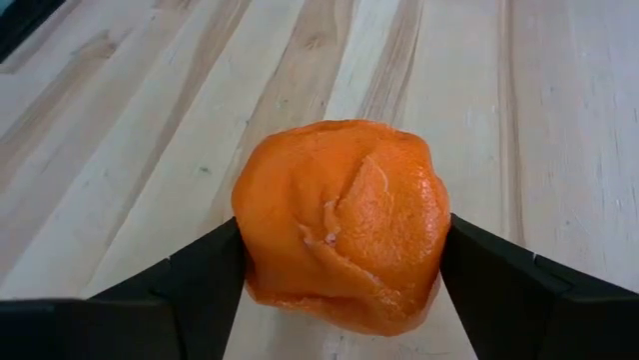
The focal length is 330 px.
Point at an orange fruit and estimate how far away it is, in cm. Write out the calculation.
Location: (340, 196)
Opposite edges: (232, 201), (443, 242)
Apparent size = sqrt((443 - 232)**2 + (242 - 201)**2) = 215 px
Physical size ~ 6.0 cm
Depth = focal length * physical size / apparent size = 330 * 6.0 / 215 = 9.2 cm
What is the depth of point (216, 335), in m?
0.08
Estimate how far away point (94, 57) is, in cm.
24.9
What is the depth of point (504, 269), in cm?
7.2
